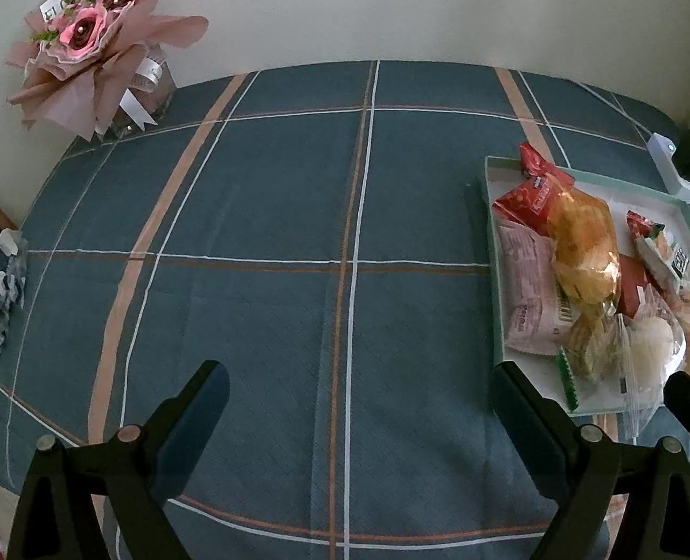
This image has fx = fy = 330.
Operator: Estimate the camera's range to the plaid tablecloth at (262, 236). [centimetres] Roughly is fine. Say it as you would aloud.
Robot: Thirty centimetres.
Operator: Does pixel (333, 154) or pixel (578, 191) sit farther from the camera?
Robot: Pixel (333, 154).
Operator: Pixel (236, 362) vs pixel (435, 99): is the first one nearer the camera? Write 1 for yes and 0 for no.
Robot: 1
Operator: From the camera's point of view, is pixel (269, 195) or pixel (570, 99) farther away?
Robot: Pixel (570, 99).
